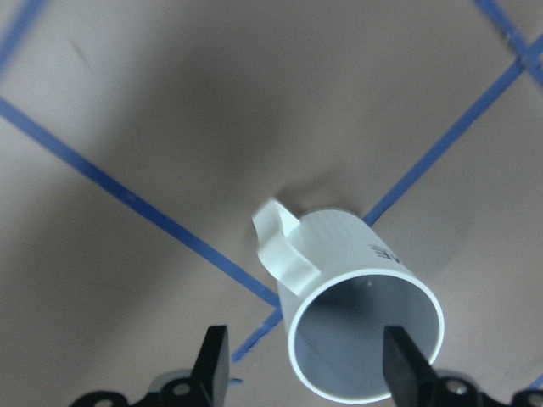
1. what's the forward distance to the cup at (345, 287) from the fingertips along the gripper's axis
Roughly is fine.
13 centimeters
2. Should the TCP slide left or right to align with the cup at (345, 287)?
right
